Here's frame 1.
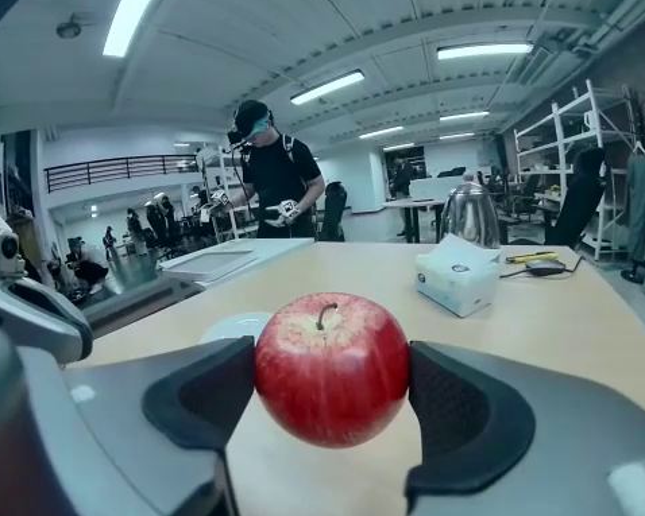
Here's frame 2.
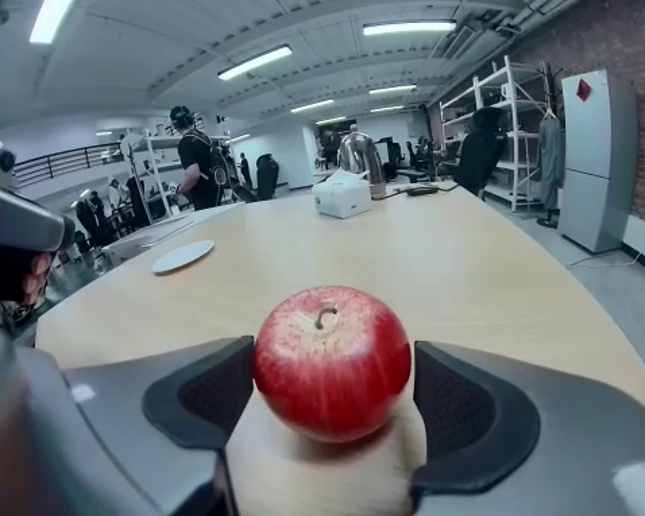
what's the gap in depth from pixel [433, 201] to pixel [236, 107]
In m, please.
3.58 meters.
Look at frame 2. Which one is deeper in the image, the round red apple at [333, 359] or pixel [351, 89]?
Pixel [351, 89].
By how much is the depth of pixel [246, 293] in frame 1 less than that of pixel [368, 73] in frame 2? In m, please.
2.99 meters.
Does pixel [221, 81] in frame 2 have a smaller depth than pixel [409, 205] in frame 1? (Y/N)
N.
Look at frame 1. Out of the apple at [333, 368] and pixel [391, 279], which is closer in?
The apple at [333, 368].
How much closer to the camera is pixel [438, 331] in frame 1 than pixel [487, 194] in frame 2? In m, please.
2.49 meters.
